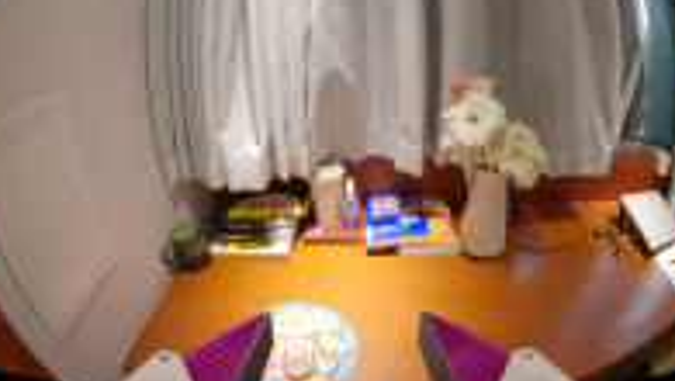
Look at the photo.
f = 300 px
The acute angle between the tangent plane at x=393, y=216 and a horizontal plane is 6 deg.
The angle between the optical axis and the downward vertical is 63 deg.
